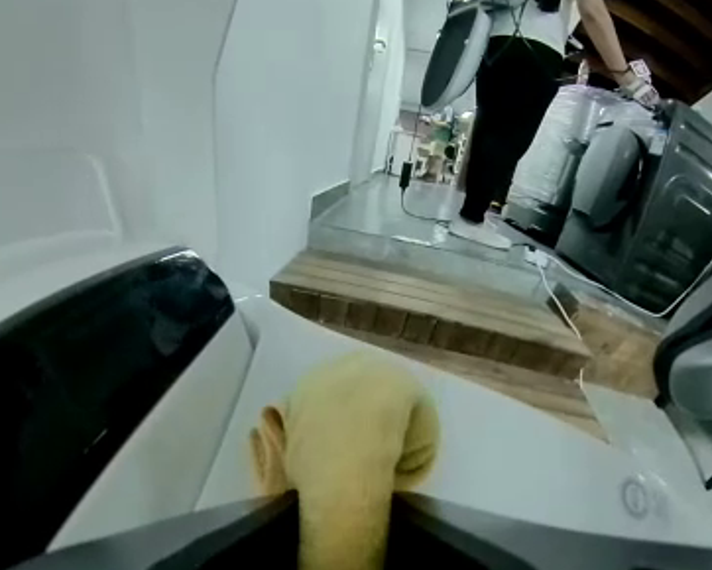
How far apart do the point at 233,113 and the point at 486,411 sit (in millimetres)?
607

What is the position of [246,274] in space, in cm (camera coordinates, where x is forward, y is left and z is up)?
(70.1, 26.4, 3.2)

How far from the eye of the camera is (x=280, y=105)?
69.2 cm

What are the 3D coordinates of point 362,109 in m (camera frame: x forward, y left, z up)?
(1.757, -0.055, 1.082)

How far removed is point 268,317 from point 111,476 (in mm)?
114

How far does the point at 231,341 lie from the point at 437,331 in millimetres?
781

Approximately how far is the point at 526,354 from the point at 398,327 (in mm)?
402

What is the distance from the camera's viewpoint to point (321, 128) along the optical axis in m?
1.08

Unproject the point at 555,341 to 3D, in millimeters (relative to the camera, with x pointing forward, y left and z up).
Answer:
(830, -623, -150)

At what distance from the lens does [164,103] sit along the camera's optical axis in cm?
13.9

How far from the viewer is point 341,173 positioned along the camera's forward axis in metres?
1.57

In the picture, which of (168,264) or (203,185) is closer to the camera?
(168,264)

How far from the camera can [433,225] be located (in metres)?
1.45

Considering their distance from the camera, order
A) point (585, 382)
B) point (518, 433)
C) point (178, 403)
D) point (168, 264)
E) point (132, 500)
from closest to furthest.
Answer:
1. point (132, 500)
2. point (178, 403)
3. point (168, 264)
4. point (518, 433)
5. point (585, 382)

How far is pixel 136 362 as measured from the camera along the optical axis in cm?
7.7

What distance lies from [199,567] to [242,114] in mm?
666

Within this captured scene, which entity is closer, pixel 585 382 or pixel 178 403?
pixel 178 403

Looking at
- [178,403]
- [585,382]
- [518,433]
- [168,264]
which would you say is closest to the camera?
[178,403]

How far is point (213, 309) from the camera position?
0.12 metres

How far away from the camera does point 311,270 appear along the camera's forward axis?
968 mm

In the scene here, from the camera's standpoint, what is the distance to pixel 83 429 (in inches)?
2.05

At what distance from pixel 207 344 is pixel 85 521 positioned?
2.93 inches
